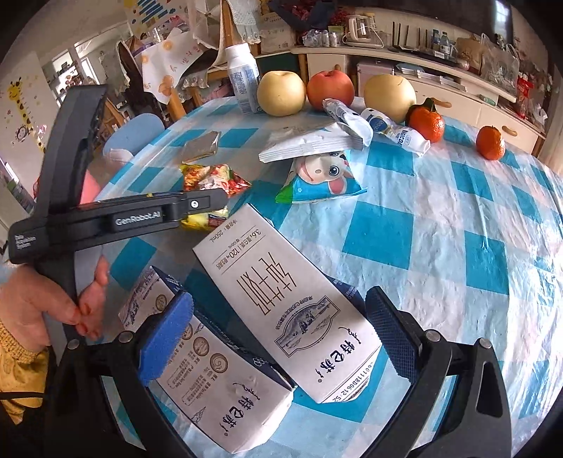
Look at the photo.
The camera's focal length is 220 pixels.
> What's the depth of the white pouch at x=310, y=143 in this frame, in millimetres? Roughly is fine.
~173 mm
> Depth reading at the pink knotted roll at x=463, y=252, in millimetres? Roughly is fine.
not in the image
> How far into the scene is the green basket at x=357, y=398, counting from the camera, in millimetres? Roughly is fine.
not found
